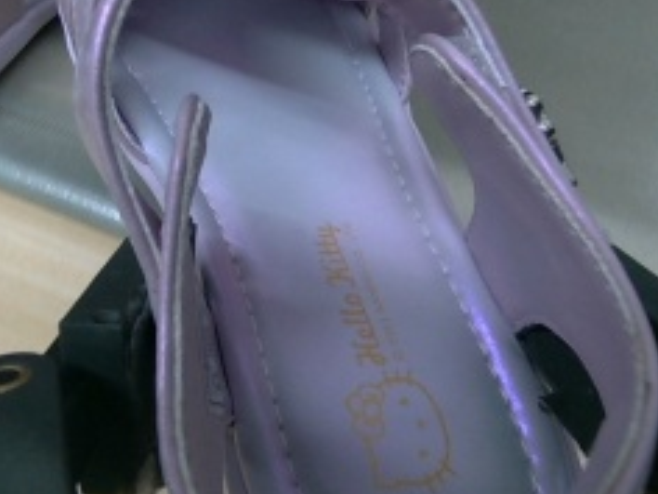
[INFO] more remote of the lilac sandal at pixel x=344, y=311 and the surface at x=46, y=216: the surface at x=46, y=216
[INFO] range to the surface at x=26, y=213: 17.3 cm
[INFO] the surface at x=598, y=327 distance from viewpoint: 7.6 cm
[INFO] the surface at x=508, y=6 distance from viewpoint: 22.0 cm
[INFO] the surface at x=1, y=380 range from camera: 6.6 cm
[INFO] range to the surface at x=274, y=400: 8.2 cm
